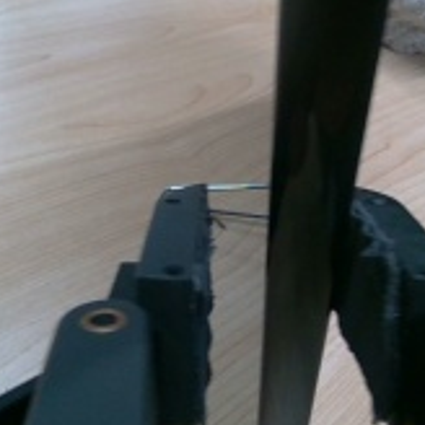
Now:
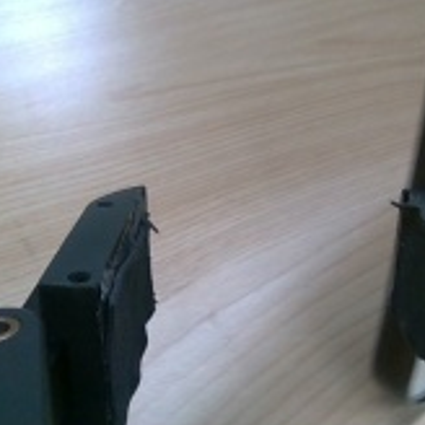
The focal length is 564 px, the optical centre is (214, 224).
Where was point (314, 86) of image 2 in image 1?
[50, 175]
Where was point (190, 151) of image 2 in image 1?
out of view
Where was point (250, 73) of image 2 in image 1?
out of view
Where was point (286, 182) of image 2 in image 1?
[2, 281]
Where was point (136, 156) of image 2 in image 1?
out of view
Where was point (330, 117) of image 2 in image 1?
[60, 207]
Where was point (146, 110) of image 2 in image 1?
out of view
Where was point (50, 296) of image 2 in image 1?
on the gripper
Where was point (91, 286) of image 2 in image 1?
on the gripper
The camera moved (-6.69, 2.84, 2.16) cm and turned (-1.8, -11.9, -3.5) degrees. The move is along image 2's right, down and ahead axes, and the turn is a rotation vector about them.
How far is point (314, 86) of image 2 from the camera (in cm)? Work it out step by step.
In image 1: (50, 175)
Lens distortion: small
With the camera's turn undone = (50, 175) rotated by (1.8, 11.9, 3.5) degrees = (175, 153)
Parallax in x = 175 - 314 = -139 px
Pixels from centre = 175 - 214 = -39 px
Depth = (focal length · move right - pixels from centre · move ahead) / parallax = (564 · (-6.69) - (-39) · 2.16) / (-139) = (-3773.16 - (-84.24)) / (-139) = -3688.92 / (-139) = 26.5 cm
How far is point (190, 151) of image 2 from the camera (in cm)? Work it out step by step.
In image 1: out of view, so can't triangulate
Depth ≈ 22.4 cm
